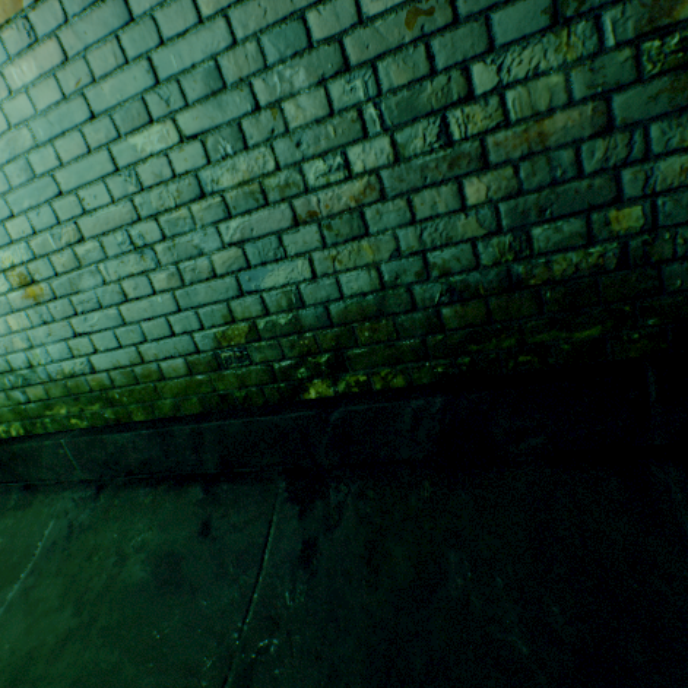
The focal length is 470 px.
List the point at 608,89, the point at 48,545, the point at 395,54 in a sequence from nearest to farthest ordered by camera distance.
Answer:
the point at 608,89 < the point at 395,54 < the point at 48,545

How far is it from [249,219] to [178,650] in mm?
1440

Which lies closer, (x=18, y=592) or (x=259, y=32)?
(x=259, y=32)

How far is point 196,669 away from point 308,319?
1.17 meters

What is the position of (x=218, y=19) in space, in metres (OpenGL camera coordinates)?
(-0.37, 0.96, -1.39)

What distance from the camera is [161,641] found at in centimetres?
159

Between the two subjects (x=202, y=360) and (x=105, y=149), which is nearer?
(x=105, y=149)

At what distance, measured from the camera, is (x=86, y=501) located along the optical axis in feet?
7.28

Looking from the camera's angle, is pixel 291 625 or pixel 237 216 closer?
pixel 291 625

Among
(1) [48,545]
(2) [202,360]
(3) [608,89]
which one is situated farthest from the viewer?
(1) [48,545]

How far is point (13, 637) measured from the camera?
1874 mm

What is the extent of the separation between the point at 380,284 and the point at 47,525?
6.46 feet

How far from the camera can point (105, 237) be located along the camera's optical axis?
6.15 ft

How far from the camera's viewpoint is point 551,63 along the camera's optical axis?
3.80 ft

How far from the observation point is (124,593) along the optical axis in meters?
1.80

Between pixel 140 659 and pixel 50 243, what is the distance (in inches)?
63.8

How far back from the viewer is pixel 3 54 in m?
1.69

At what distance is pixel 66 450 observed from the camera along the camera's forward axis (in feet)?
7.75

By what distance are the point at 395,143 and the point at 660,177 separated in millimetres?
709

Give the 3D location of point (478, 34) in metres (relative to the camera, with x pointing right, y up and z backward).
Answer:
(0.35, 0.80, -1.19)

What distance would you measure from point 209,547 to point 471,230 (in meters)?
1.46

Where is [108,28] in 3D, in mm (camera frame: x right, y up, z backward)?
(-755, 1016, -1514)

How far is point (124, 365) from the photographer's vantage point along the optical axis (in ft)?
7.00
